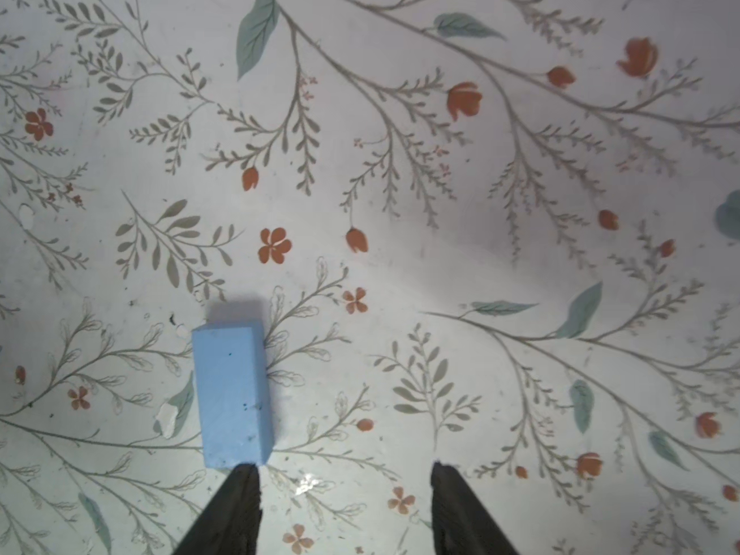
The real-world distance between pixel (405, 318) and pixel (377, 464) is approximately 2.7 in.
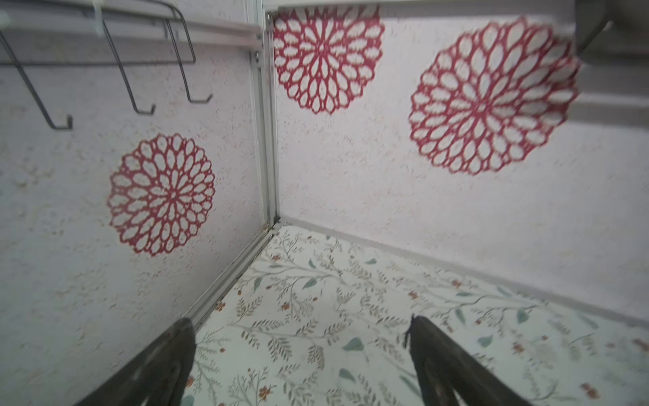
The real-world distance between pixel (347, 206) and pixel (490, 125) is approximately 11.2 in.
